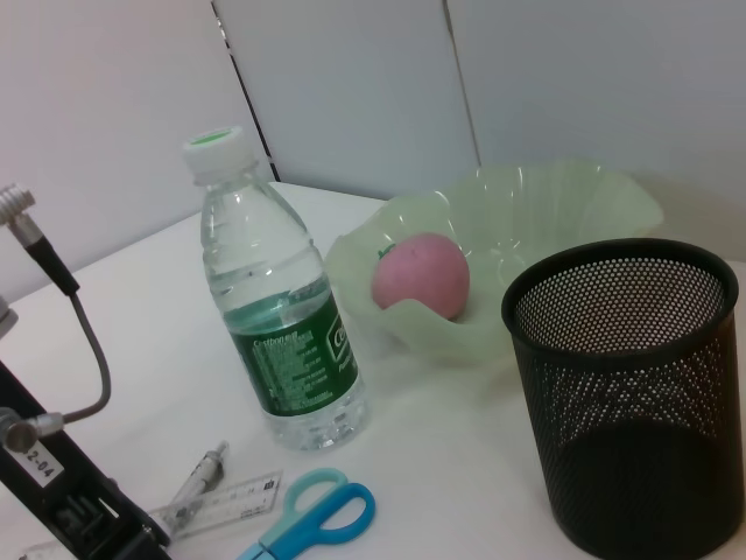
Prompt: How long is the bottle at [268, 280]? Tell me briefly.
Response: Looks like 17.8 cm.

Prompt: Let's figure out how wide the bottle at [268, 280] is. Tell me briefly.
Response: The bottle at [268, 280]: about 5.7 cm.

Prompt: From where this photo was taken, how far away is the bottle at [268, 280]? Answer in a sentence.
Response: I'd estimate 35.1 cm.

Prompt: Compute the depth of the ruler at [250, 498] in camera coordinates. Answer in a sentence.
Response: It's about 37.4 cm away.

